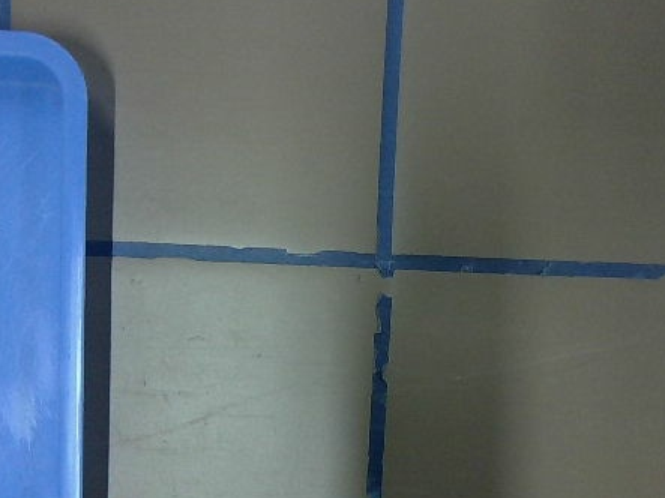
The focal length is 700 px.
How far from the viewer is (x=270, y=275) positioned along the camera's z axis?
0.444 meters

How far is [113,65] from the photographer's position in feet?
1.434

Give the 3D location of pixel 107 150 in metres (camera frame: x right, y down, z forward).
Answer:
(-0.140, -0.061, 0.440)

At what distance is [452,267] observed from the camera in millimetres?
442

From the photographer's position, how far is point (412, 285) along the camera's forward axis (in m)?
0.443

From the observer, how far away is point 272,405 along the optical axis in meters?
0.448

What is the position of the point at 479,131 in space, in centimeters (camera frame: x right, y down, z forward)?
(9.2, -7.4, 43.8)

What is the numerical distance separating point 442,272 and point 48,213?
0.820 ft

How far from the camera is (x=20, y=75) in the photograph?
16.86 inches

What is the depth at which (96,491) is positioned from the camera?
1.482ft

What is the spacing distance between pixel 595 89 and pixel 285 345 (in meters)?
0.253

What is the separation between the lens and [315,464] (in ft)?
1.476

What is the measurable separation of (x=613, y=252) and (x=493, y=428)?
0.450ft

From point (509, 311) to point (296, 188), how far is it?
15.7cm

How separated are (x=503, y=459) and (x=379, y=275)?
0.483 feet

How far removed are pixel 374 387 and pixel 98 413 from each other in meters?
0.179

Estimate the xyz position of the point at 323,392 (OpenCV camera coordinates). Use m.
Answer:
(-0.006, 0.093, 0.447)

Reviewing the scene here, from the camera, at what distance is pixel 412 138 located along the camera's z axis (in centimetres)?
43.8
